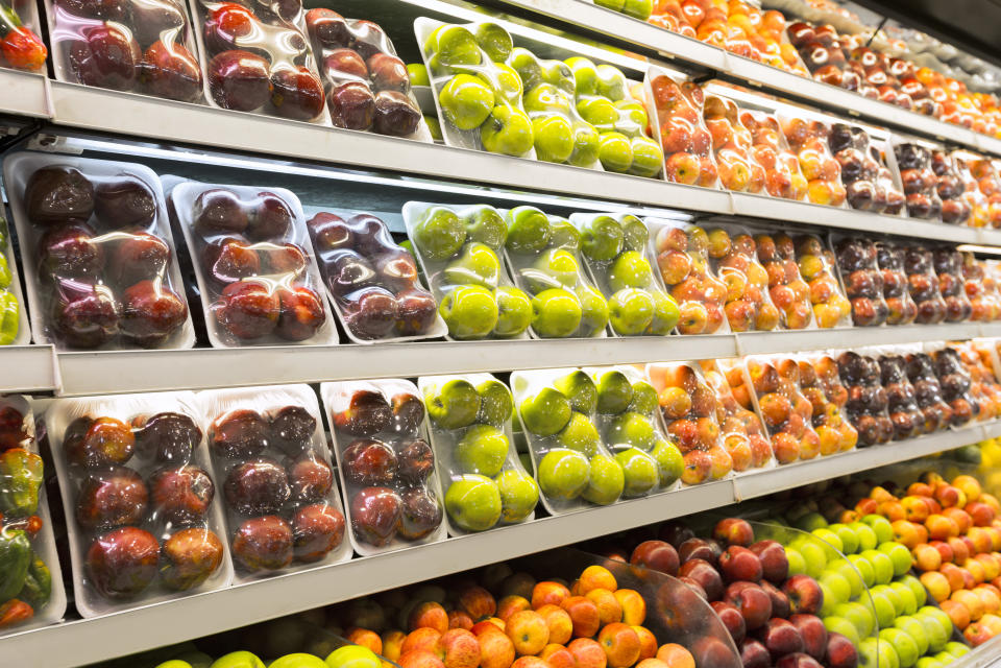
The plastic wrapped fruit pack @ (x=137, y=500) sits 1182 mm from the camera.
